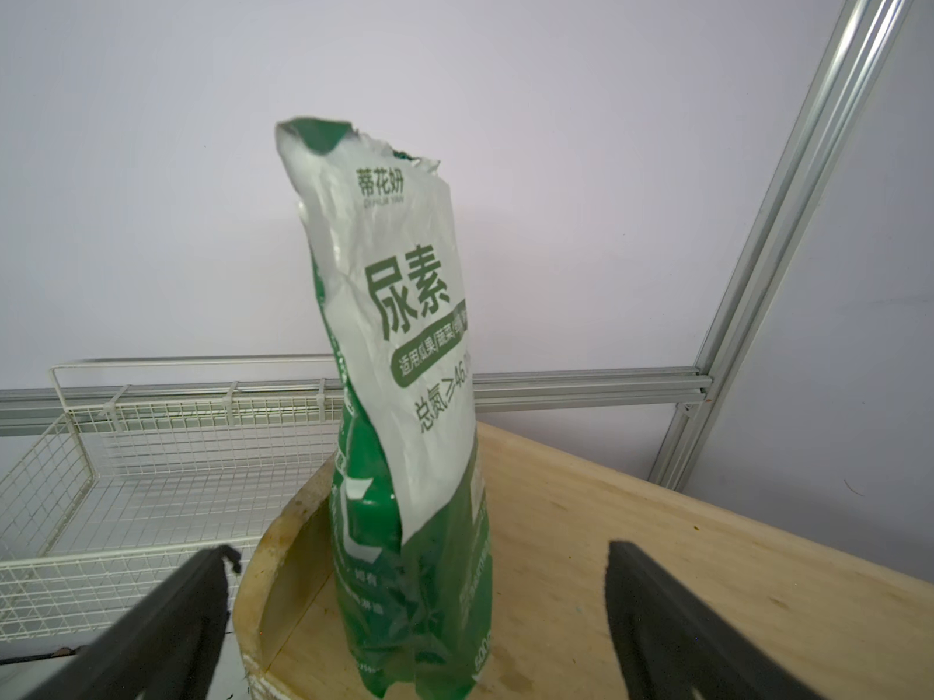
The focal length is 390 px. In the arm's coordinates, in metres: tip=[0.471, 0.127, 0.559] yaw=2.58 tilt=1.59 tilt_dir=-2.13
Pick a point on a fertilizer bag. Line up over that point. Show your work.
Fertilizer bag: pixel (404, 363)
Where the gripper would land: below the picture
Error right in the picture ≈ -0.004 m
Error up in the picture ≈ 0.040 m
Picture right, in the arm's axes = (cos(yaw), sin(yaw)) = (cos(2.58), sin(2.58)) = (-0.846, 0.533)
Picture up, in the arm's axes = (-sin(yaw), cos(yaw)) = (-0.533, -0.846)
Move = error right · picture right + error up · picture up = -0.004 · (-0.846, 0.533) + 0.040 · (-0.533, -0.846) = (-0.018, -0.036) m
Target = tip + move = (0.471, 0.127) + (-0.018, -0.036) = (0.453, 0.091) m
Distance to move = √((-0.018)² + (-0.036)²) = 0.040 m
Lined up to begin with (within 0.02 m)? 0.040 ≥ 0.02, so no
